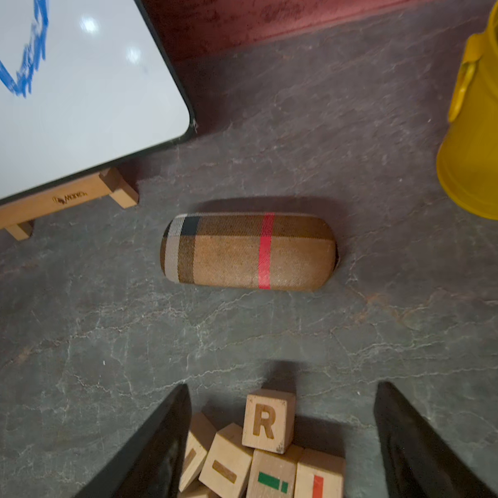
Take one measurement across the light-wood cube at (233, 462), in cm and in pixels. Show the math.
True size ~ 3.1 cm
Edge pixels: (207, 453), (249, 468)
Size in pixels = sqrt((249 - 207)**2 + (468 - 453)**2) = 45 px
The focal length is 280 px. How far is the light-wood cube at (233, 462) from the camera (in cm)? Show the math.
Distance = focal length * true size / size in pixels = 280 * 3.1 / 45 = 19.3 cm
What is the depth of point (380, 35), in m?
0.31
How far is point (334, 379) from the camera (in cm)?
21.6
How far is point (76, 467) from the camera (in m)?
0.25
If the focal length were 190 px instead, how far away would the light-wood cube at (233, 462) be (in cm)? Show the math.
Distance = focal length * true size / size in pixels = 190 * 3.1 / 45 = 13.1 cm
